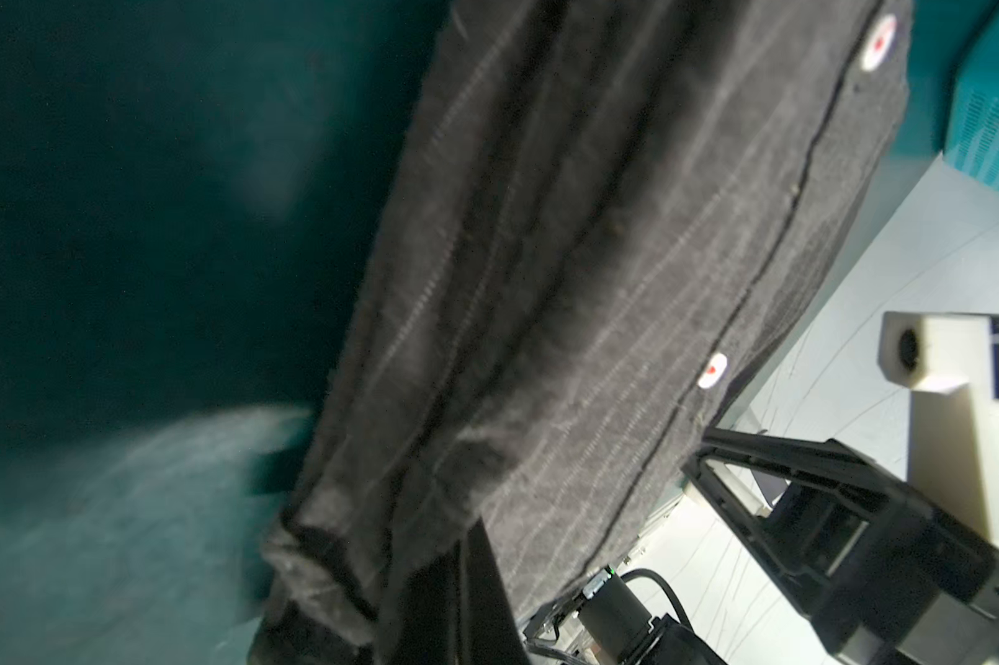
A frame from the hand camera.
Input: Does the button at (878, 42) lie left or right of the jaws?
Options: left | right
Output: right
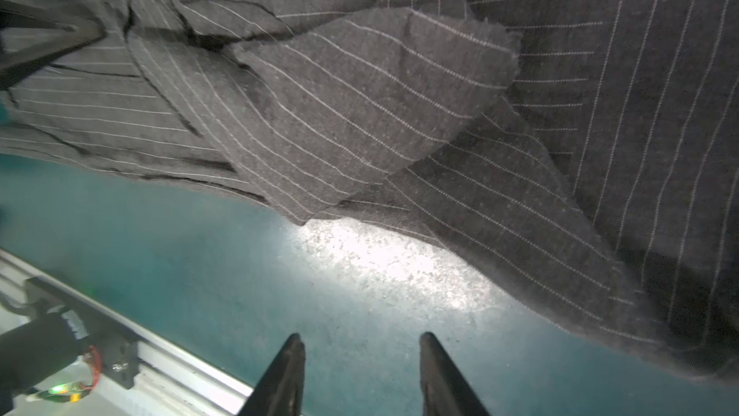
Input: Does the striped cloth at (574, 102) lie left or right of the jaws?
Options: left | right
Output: right
